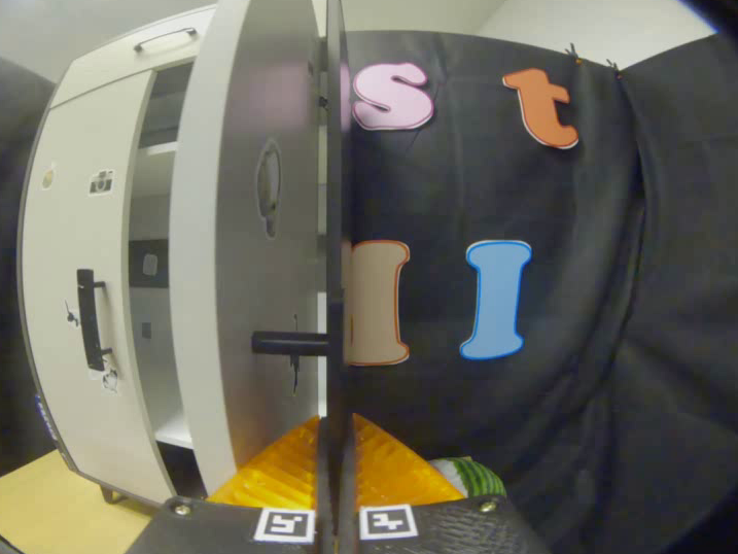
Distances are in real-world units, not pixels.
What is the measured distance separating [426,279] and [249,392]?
625 millimetres

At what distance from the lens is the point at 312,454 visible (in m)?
0.102

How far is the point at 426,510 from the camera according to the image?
0.063 metres

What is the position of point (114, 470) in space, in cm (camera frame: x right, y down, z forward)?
(-43.4, 39.2, 35.3)

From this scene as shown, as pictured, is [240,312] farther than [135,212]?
No

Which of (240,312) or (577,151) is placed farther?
(577,151)

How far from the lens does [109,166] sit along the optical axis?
0.313m

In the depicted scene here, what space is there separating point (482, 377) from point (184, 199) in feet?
2.598

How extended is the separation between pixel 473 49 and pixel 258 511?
3.290 ft

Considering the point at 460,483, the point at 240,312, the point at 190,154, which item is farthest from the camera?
the point at 460,483

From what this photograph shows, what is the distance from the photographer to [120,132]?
31.2 centimetres

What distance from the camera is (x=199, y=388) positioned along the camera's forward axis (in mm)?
87

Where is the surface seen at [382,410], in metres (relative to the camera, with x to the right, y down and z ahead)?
(0.040, 0.374, 0.762)

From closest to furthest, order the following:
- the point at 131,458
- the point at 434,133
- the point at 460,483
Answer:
the point at 131,458, the point at 460,483, the point at 434,133

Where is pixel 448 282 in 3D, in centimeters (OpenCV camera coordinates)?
(17.4, 1.4, 70.8)

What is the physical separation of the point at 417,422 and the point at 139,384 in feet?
2.148

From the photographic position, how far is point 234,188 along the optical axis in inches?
3.85

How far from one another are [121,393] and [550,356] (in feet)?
2.877

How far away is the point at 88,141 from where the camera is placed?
1.013ft

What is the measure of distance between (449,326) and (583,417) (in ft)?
1.928

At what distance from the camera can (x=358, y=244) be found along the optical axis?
0.711 meters

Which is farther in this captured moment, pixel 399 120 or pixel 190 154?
pixel 399 120

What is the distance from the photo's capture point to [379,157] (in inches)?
27.14
